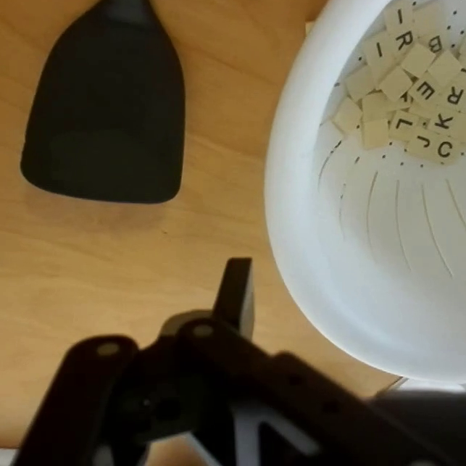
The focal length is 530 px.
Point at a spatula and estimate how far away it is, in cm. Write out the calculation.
Location: (110, 117)
Opposite edges: (43, 68), (182, 76)
Span in pixels = √((182 - 43)² + (76 - 68)²) = 139 px
Actual span ≈ 8.0 cm
Distance = focal length × actual span / span in pixels = 530 × 8.0 / 139 = 30.5 cm
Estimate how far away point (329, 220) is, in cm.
31.8
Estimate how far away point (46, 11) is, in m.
0.320
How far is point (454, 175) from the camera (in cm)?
39.9
